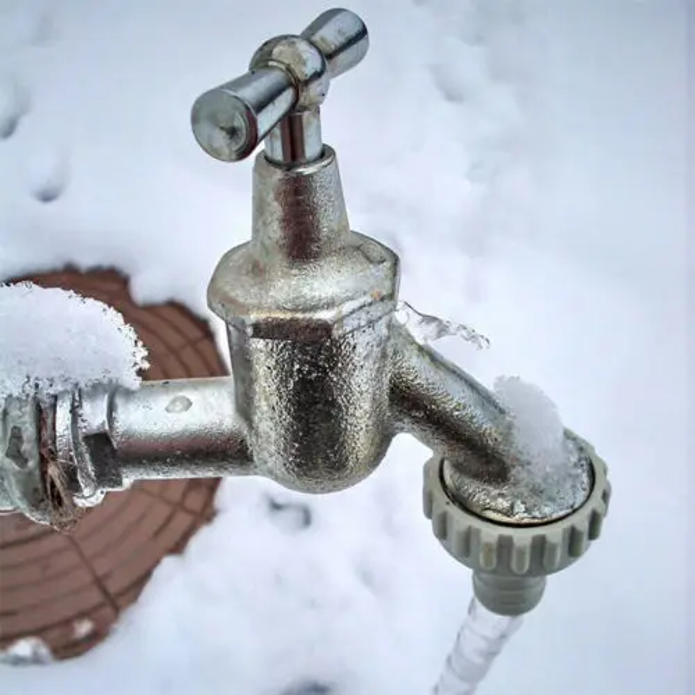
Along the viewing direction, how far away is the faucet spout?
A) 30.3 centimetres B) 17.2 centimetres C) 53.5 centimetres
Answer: A
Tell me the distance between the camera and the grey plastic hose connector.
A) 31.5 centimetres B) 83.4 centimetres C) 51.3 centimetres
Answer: A
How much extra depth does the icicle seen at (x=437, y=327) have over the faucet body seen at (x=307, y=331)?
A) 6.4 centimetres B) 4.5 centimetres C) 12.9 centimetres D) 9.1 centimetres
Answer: A
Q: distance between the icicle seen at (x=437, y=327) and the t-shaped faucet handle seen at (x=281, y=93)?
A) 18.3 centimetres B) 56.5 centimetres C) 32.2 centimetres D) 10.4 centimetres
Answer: D
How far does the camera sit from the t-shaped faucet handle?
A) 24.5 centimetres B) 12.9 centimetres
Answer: A
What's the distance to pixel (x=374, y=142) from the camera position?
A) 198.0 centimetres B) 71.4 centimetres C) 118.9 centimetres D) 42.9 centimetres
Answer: D
